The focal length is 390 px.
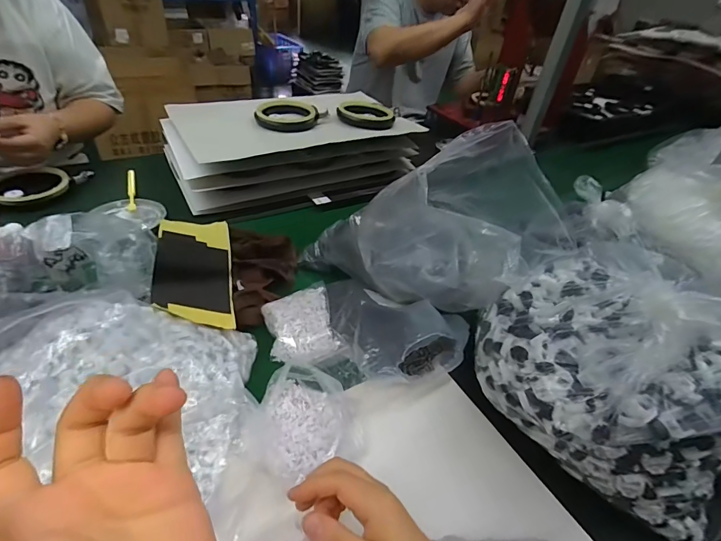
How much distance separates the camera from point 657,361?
308 mm

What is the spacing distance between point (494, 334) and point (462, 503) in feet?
0.609

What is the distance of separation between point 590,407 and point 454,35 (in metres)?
1.180

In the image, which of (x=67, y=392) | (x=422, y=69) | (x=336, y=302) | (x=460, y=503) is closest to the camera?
(x=67, y=392)

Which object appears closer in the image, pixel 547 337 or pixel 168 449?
pixel 168 449

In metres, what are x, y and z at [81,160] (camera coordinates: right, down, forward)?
(-0.721, -0.283, 1.001)

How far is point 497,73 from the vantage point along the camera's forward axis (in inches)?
40.90

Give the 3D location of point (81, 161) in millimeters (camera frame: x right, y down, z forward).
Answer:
(-721, -282, 1001)

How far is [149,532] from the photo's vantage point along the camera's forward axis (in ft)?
0.542

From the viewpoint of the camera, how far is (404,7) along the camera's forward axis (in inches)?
49.34

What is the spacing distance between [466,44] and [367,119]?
0.866m

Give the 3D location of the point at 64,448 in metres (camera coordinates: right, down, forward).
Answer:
(-0.133, 0.080, 0.174)

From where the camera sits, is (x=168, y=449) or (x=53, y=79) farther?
(x=53, y=79)

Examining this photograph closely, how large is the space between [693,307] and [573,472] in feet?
0.653

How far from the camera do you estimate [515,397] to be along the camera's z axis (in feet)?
1.170

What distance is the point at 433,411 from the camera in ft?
1.520

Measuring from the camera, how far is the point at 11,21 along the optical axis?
0.742 meters

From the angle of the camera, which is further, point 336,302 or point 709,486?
point 336,302

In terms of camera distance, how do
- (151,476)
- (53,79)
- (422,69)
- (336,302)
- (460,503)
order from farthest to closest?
(422,69)
(53,79)
(336,302)
(460,503)
(151,476)

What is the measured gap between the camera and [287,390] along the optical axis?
44.4 cm

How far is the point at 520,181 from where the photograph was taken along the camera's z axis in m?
0.391

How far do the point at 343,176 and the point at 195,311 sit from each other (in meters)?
0.500

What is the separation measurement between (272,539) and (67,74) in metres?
0.998
